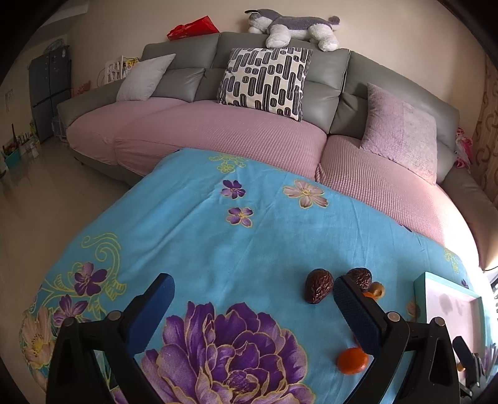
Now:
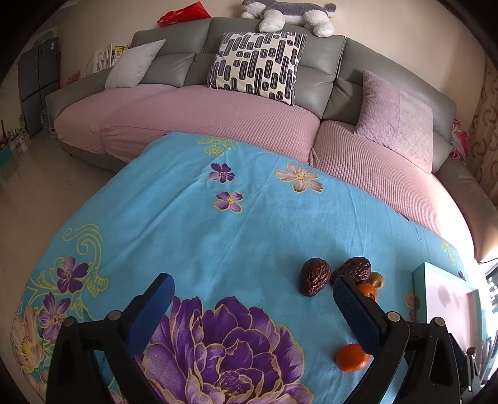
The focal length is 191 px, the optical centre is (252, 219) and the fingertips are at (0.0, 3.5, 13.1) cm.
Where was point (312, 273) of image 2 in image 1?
[316, 282]
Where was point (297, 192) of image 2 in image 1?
[304, 208]
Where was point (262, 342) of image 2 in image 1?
[269, 345]
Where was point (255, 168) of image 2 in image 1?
[264, 185]
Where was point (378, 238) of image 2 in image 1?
[380, 250]
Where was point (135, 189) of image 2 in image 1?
[151, 203]
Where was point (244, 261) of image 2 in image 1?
[253, 271]
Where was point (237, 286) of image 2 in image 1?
[246, 294]
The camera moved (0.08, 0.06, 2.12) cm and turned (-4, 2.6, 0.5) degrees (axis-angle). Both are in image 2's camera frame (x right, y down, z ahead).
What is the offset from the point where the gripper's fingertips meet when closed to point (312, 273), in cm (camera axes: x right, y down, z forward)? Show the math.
In image 1: (316, 282)
Lens distortion: small
Without the rotation = (316, 282) rotated by (4, -2.6, -0.5) degrees = (306, 266)
Disparity in y = 266 − 273 = -7 px, too small to triangulate
Depth ≈ 19.1 cm
Right of the camera ≈ 6.4 cm
Down from the camera ≈ 5.8 cm
Offset = (right, down, depth) − fingertips = (6.4, 5.8, 19.1) − (0.0, 3.5, 13.1) = (6.4, 2.3, 6.0) cm
Would closing now pinch that exact spot? no
